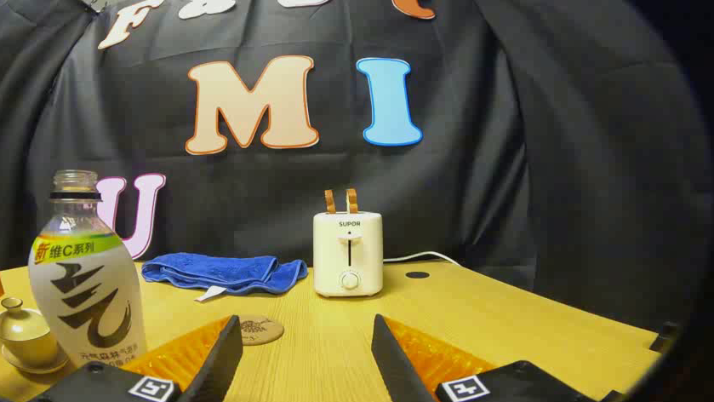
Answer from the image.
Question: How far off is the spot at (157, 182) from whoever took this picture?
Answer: Estimated at 63.8cm.

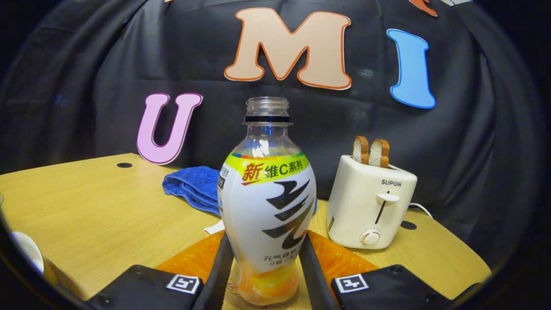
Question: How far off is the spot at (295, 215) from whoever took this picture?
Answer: Estimated at 9.0cm.

